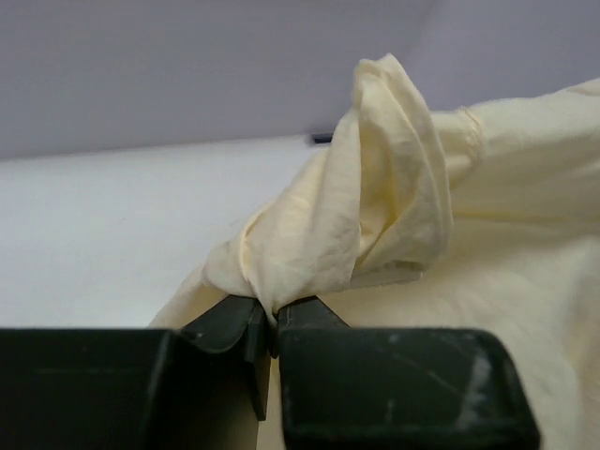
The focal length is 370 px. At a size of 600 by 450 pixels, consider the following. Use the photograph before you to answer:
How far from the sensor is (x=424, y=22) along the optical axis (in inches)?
30.93

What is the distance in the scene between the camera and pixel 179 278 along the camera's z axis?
24.75 inches

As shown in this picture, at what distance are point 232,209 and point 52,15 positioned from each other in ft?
1.343

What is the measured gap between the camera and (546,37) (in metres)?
0.602

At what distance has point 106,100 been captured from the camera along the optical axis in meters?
0.633

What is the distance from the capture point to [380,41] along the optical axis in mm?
787

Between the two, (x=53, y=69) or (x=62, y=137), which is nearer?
(x=53, y=69)

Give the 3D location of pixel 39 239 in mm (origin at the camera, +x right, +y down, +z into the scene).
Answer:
(-409, 18, 589)

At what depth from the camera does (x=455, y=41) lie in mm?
739

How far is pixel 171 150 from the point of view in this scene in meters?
0.772

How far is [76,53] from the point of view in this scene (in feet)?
1.797

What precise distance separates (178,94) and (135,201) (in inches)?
8.47

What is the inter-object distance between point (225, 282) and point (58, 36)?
0.595 m

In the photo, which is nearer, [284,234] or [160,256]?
[284,234]

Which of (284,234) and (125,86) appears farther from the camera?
(125,86)

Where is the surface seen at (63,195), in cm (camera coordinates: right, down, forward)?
(-40.4, -5.8, 64.1)

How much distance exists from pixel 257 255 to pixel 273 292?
0.043 feet
